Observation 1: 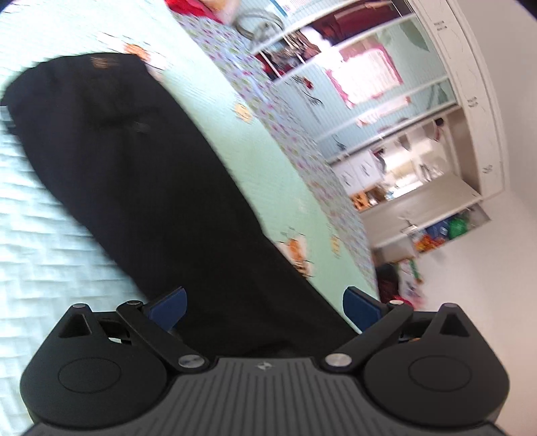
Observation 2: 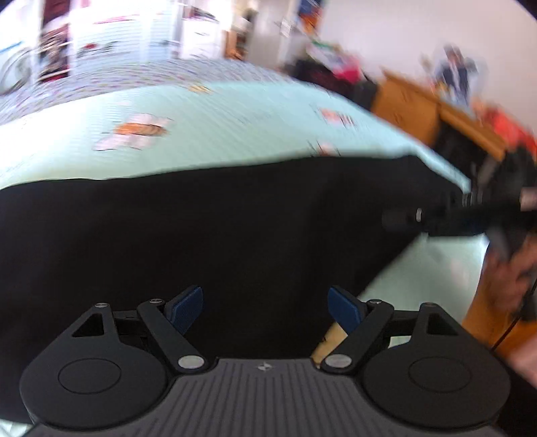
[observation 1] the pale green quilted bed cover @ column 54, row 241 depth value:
0.15 m.
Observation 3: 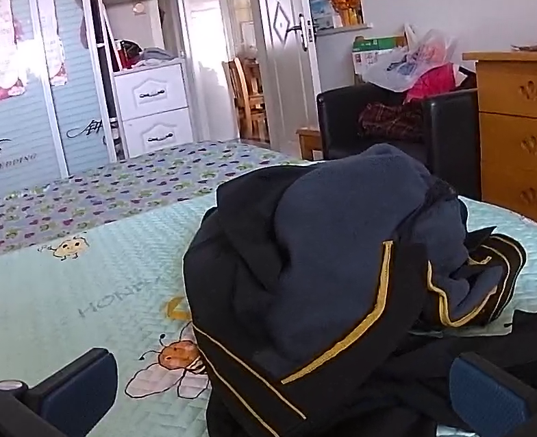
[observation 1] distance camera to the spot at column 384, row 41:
1.57 m.
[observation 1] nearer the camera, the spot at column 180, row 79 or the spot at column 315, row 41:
The spot at column 180, row 79.
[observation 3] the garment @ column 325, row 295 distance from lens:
0.39 m.
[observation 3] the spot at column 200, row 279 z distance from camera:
0.47 m.
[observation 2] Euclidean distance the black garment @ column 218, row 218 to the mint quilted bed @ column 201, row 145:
0.21 m.
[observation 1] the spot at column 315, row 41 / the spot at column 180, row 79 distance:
2.06 m.
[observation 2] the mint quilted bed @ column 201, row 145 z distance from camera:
0.40 m.
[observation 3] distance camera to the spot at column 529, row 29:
1.64 m.
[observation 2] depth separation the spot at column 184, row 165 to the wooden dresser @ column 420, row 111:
0.78 m.
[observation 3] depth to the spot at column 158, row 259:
0.77 m.
